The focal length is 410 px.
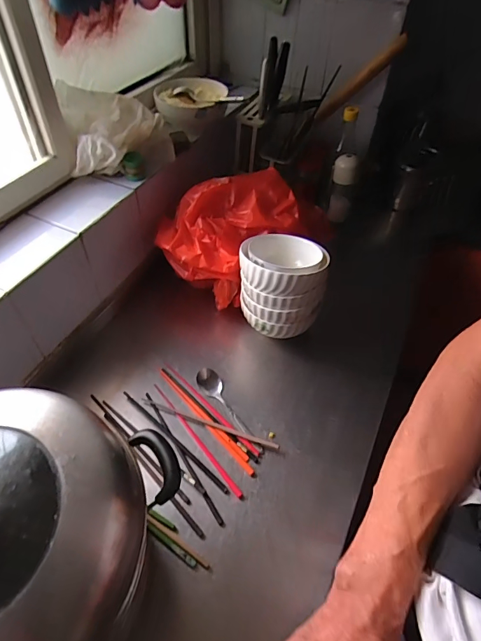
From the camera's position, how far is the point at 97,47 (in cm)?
75.7

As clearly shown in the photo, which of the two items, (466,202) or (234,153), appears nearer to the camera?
(234,153)

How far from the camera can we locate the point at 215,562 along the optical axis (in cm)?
54.2

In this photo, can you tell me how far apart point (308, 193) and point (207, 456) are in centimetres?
71.2

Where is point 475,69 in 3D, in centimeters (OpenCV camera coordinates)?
(59.4, -63.4, 103.0)

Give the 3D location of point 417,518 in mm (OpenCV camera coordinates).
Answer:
(149, 167, 343)

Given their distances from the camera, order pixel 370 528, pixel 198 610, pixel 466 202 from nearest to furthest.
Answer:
pixel 370 528, pixel 198 610, pixel 466 202

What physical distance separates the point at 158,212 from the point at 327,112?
561 mm

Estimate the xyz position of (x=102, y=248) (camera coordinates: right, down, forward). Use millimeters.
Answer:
(-240, -125, 708)

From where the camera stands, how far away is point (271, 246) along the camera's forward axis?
74.0cm

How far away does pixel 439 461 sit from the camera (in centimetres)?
35.2

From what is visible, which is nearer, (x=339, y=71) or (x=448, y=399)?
(x=448, y=399)

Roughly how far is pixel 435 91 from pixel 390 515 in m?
1.074

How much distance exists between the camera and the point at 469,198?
3.524 ft

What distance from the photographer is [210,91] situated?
0.915m

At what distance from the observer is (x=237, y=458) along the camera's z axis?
635 mm

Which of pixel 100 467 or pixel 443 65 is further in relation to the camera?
pixel 443 65

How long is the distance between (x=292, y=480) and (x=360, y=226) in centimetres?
71.0

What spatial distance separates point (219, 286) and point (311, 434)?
1.049 feet

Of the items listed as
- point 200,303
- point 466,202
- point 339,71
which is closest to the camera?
point 200,303

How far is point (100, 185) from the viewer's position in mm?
763

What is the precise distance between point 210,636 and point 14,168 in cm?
80.0

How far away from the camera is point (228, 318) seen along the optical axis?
82.9 cm
